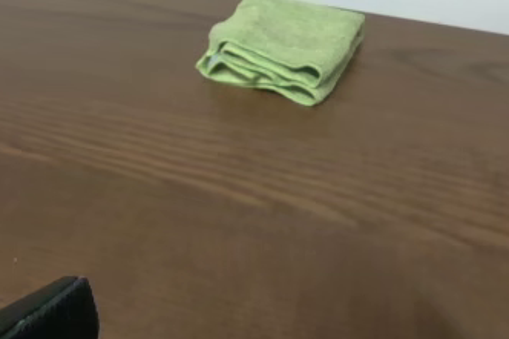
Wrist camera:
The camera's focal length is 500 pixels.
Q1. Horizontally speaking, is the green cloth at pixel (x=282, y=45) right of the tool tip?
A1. No

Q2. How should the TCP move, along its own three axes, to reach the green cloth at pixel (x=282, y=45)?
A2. 3.5 centimeters to the left / 6.0 centimeters down / 37.5 centimeters forward

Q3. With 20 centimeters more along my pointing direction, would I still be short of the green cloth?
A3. Yes

